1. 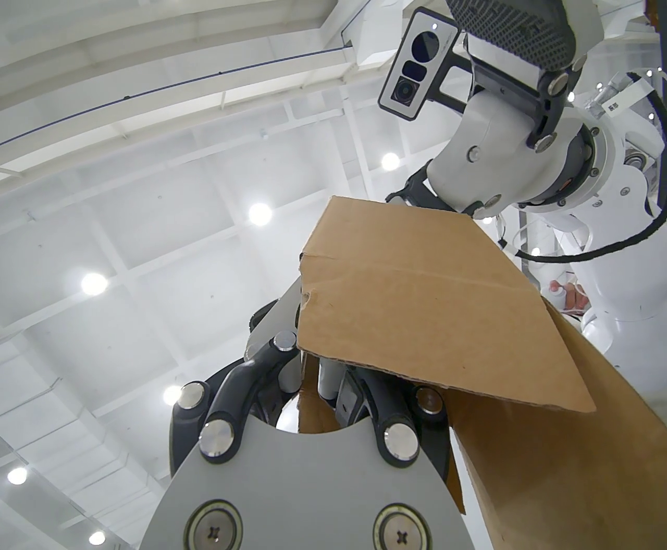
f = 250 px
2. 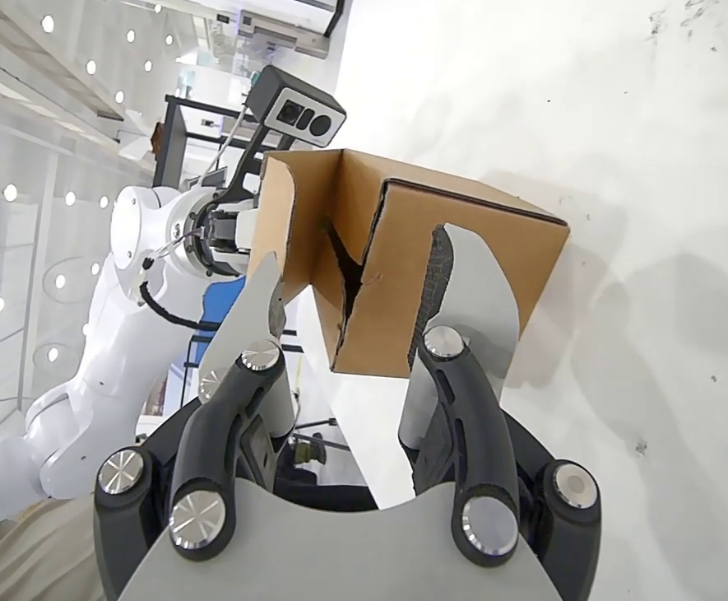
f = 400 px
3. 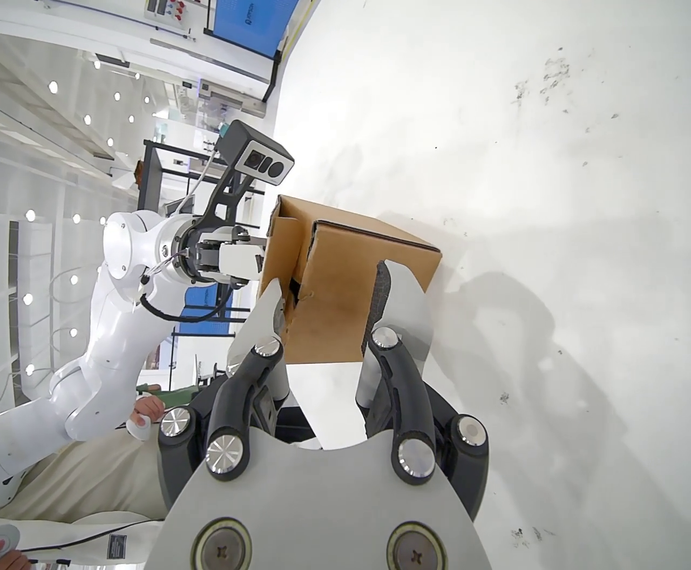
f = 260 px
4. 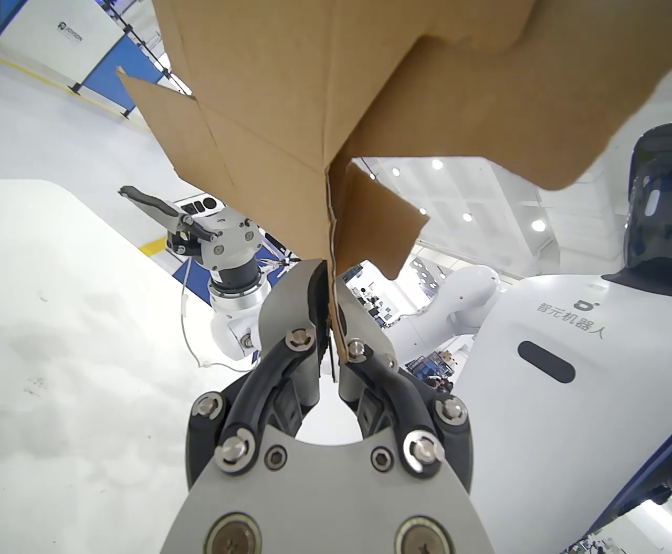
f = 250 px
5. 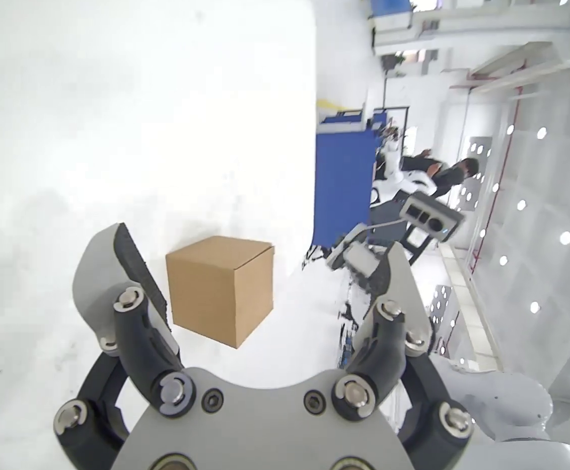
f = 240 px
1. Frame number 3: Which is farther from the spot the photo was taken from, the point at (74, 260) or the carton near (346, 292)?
the point at (74, 260)
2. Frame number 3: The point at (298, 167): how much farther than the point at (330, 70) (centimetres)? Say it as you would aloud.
eight centimetres
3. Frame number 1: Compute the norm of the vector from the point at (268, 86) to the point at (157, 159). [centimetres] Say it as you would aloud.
one hundred forty-four centimetres
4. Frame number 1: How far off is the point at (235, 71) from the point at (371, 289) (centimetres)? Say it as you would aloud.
three hundred four centimetres
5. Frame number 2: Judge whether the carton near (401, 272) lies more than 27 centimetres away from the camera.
no
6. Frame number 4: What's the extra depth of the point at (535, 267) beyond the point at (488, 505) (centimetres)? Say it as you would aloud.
five hundred eleven centimetres
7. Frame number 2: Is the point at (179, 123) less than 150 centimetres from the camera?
yes
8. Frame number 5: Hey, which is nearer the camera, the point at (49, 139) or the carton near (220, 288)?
the point at (49, 139)
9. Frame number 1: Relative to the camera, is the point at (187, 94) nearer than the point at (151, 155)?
yes
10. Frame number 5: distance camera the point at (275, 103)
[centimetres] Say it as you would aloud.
forty-one centimetres
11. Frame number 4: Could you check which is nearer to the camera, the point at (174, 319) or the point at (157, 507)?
the point at (157, 507)
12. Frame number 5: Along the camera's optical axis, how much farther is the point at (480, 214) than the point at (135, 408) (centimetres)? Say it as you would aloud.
six hundred seventeen centimetres
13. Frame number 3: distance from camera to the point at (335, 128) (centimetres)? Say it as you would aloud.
thirty centimetres
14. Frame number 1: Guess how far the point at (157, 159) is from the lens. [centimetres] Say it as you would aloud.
two hundred seventy-six centimetres
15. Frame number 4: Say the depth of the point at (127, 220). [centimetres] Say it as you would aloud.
two hundred two centimetres
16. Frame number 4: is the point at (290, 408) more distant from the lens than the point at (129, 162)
no
